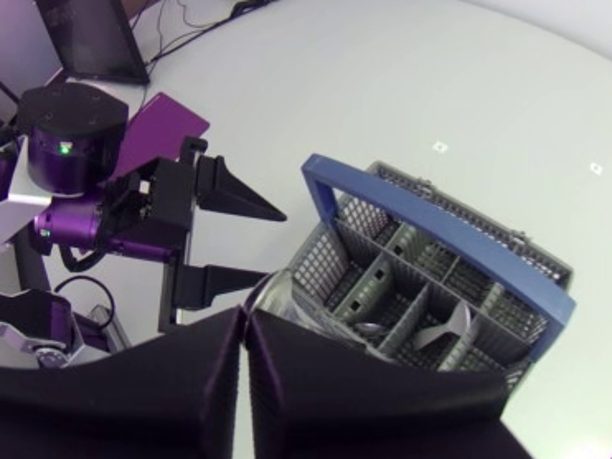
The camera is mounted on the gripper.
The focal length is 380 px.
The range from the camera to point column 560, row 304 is seventeen centimetres.
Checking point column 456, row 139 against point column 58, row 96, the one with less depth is point column 58, row 96.
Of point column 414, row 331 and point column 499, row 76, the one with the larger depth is point column 499, row 76.
